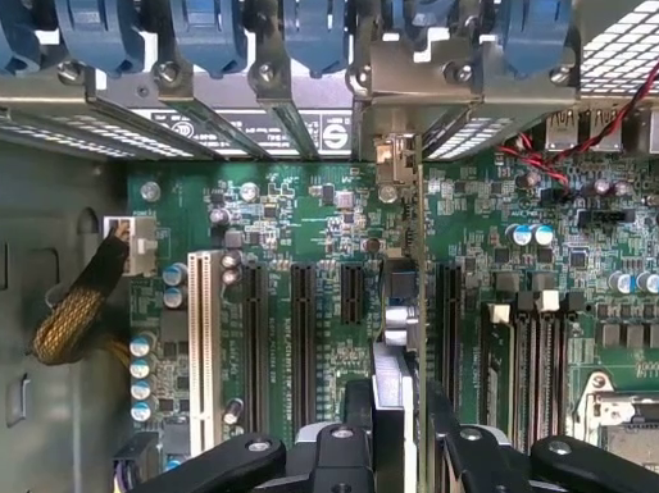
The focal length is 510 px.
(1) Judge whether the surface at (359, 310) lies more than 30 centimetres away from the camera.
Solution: No.
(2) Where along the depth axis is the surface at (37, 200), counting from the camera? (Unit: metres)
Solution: About 0.17 metres.
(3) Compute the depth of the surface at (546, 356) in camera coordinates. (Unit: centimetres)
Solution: About 21 centimetres.
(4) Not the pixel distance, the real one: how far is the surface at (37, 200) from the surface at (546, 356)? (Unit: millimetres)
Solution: About 205 millimetres.
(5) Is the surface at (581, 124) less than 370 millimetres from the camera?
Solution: Yes.
